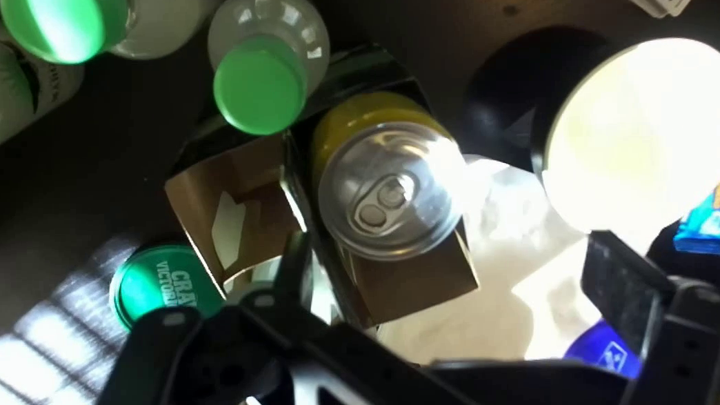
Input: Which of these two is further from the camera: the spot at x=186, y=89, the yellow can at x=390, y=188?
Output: spot at x=186, y=89
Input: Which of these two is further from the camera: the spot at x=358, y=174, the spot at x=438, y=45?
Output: spot at x=438, y=45
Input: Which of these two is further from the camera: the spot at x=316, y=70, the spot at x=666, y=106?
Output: spot at x=666, y=106
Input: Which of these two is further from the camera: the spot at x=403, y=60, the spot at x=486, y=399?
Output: spot at x=403, y=60
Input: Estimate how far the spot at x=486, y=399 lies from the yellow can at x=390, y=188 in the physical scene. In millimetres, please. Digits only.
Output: 99
